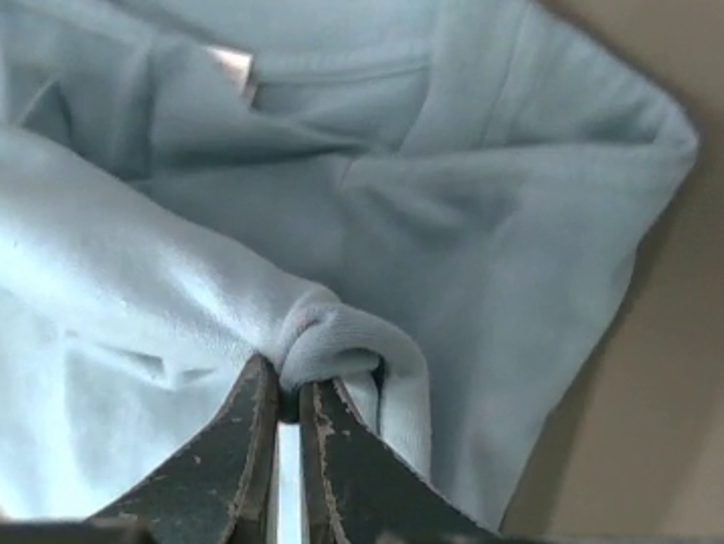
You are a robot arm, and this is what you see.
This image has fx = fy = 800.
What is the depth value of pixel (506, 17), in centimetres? I'd say 20.6 centimetres.
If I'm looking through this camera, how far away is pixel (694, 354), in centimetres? Its depth is about 19.8 centimetres.
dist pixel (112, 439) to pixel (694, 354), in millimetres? Somewhere around 176 millimetres.
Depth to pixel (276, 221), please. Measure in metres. 0.253 metres or so.
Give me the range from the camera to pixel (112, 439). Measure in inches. Roughly 10.1 inches.
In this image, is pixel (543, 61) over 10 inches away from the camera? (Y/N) N.
